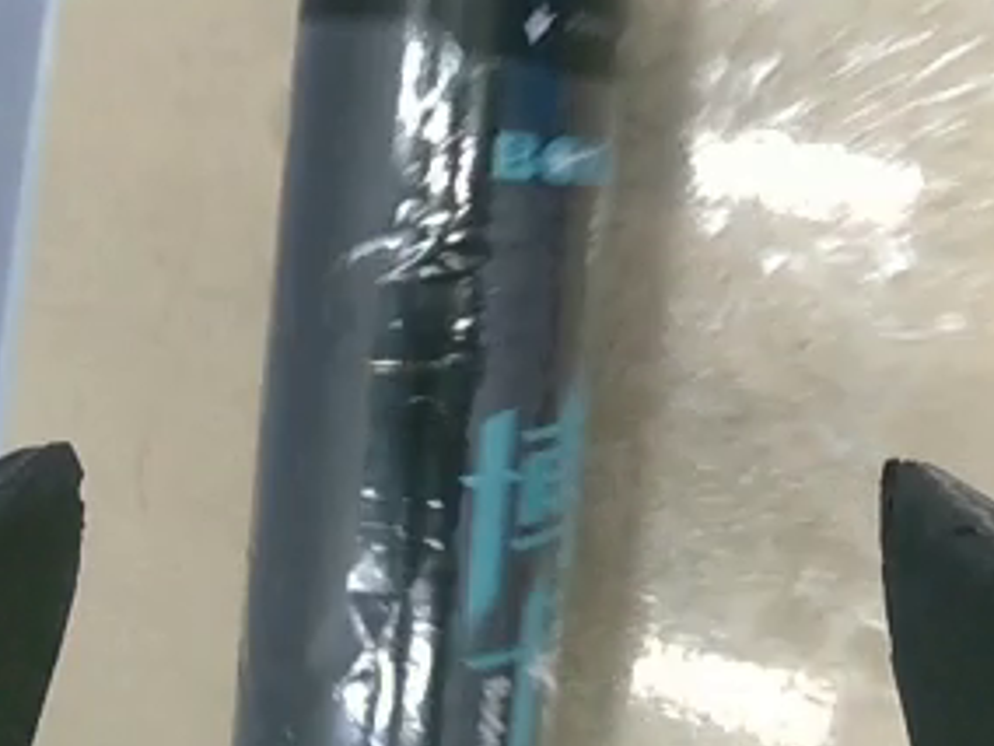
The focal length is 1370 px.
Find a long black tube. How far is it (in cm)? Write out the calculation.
Location: (442, 520)
Endpoints: (258, 495), (575, 520)
Size in pixels = sqrt((575 - 258)^2 + (520 - 495)^2) = 318 px
Real size: about 6.0 cm
Depth = focal length * real size / size in pixels = 1370 * 6.0 / 318 = 25.8 cm
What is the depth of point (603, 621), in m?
0.307
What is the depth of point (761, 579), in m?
0.294
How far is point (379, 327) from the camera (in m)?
0.245
